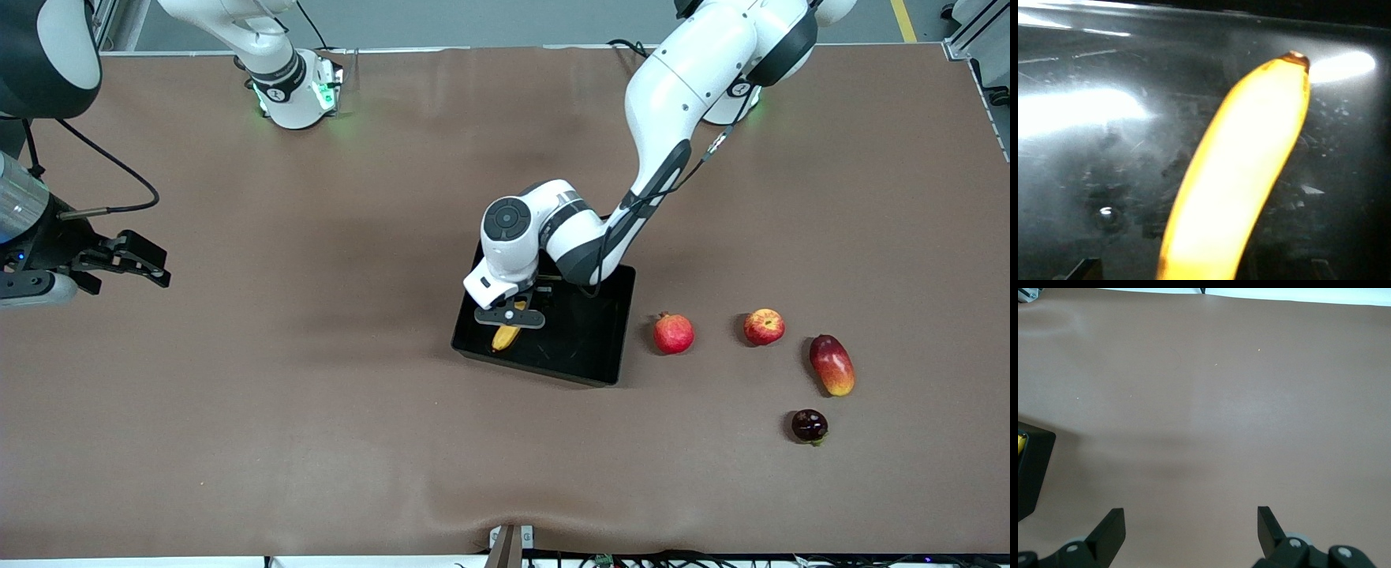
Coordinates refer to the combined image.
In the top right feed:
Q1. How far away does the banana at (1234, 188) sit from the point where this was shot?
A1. Estimated at 13.8 cm.

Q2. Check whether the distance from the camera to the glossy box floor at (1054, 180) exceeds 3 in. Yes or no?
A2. yes

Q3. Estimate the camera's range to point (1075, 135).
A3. Its depth is about 18.5 cm.

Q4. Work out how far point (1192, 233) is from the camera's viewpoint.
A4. I'd estimate 14.0 cm.

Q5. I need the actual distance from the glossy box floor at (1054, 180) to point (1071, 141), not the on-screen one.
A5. I get 2.3 cm.

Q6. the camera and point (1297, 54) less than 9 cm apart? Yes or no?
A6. no

